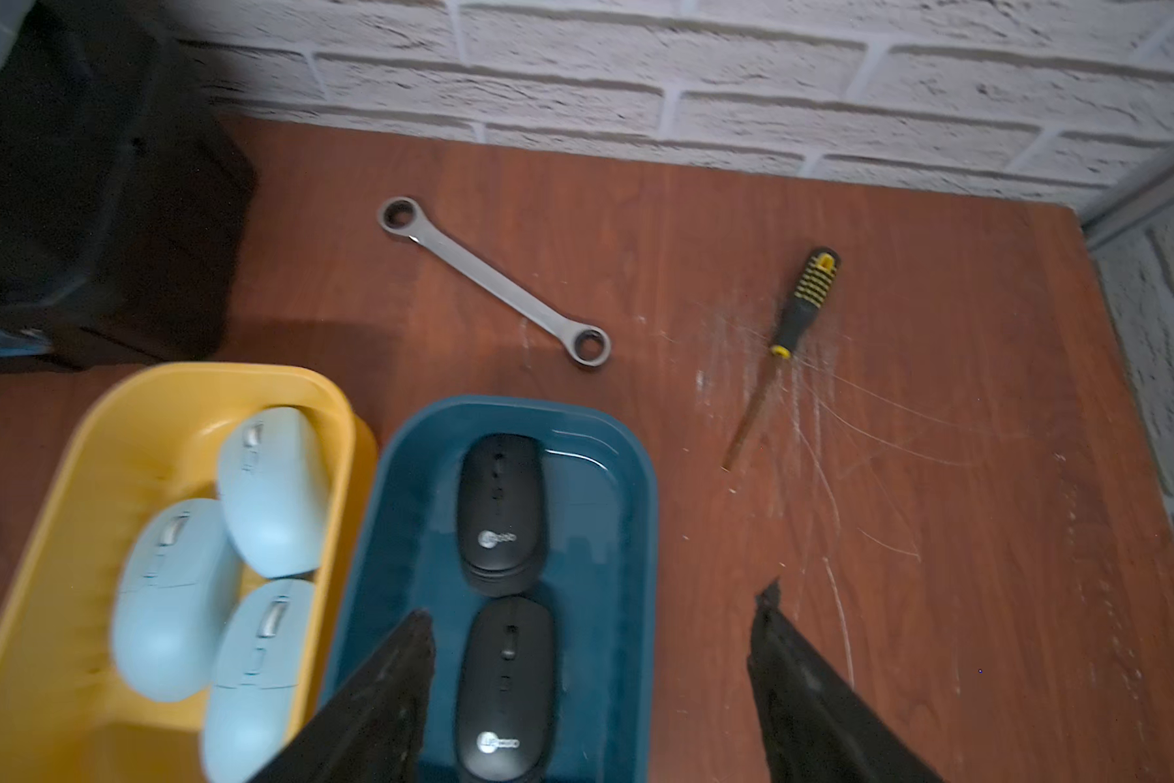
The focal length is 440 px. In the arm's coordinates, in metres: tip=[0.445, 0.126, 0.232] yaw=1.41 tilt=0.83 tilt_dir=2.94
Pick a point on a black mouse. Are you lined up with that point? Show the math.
Black mouse: at (506, 694)
Where the gripper would land if lowered straight down: (590, 590)
Error right in the picture ≈ -0.048 m
Error up in the picture ≈ -0.050 m
Picture right, in the arm's axes = (cos(yaw), sin(yaw)) = (cos(1.41), sin(1.41)) = (0.160, 0.987)
Picture up, in the arm's axes = (-sin(yaw), cos(yaw)) = (-0.987, 0.160)
Move = error right × picture right + error up × picture up = -0.048 × (0.160, 0.987) + (-0.050) × (-0.987, 0.160) = (0.042, -0.055) m
Target = tip + move = (0.445, 0.126) + (0.042, -0.055) = (0.487, 0.071) m
Distance to move = √(0.042² + (-0.055)²) = 0.069 m
Lined up (within 0.02 m)? 0.069 ≥ 0.02, so no
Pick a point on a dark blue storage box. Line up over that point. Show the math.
Dark blue storage box: at (597, 585)
Where the gripper would land if lowered straight down: (590, 590)
Error right in the picture ≈ 0.005 m
Error up in the picture ≈ 0.003 m
Picture right, in the arm's axes = (cos(yaw), sin(yaw)) = (cos(1.41), sin(1.41)) = (0.160, 0.987)
Picture up, in the arm's axes = (-sin(yaw), cos(yaw)) = (-0.987, 0.160)
Move = error right × picture right + error up × picture up = 0.005 × (0.160, 0.987) + 0.003 × (-0.987, 0.160) = (-0.002, 0.005) m
Target = tip + move = (0.445, 0.126) + (-0.002, 0.005) = (0.443, 0.131) m
Distance to move = √((-0.002)² + 0.005²) = 0.005 m
Lined up before moving (within 0.02 m)? 0.005 < 0.02, so yes
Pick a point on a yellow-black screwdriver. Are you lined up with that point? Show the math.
Yellow-black screwdriver: at (806, 300)
Where the gripper would land if lowered straight down: (590, 590)
Error right in the picture ≈ 0.170 m
Error up in the picture ≈ 0.203 m
Picture right, in the arm's axes = (cos(yaw), sin(yaw)) = (cos(1.41), sin(1.41)) = (0.160, 0.987)
Picture up, in the arm's axes = (-sin(yaw), cos(yaw)) = (-0.987, 0.160)
Move = error right × picture right + error up × picture up = 0.170 × (0.160, 0.987) + 0.203 × (-0.987, 0.160) = (-0.173, 0.200) m
Target = tip + move = (0.445, 0.126) + (-0.173, 0.200) = (0.272, 0.326) m
Distance to move = √((-0.173)² + 0.200²) = 0.264 m
Lined up (within 0.02 m)? 0.264 ≥ 0.02, so no
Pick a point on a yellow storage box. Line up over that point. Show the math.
Yellow storage box: at (110, 727)
Where the gripper would land if lowered straight down: (590, 590)
Error right in the picture ≈ -0.291 m
Error up in the picture ≈ -0.076 m
Picture right, in the arm's axes = (cos(yaw), sin(yaw)) = (cos(1.41), sin(1.41)) = (0.160, 0.987)
Picture up, in the arm's axes = (-sin(yaw), cos(yaw)) = (-0.987, 0.160)
Move = error right × picture right + error up × picture up = -0.291 × (0.160, 0.987) + (-0.076) × (-0.987, 0.160) = (0.028, -0.299) m
Target = tip + move = (0.445, 0.126) + (0.028, -0.299) = (0.473, -0.173) m
Distance to move = √(0.028² + (-0.299)²) = 0.300 m
Lined up before moving (within 0.02 m)? 0.300 ≥ 0.02, so no
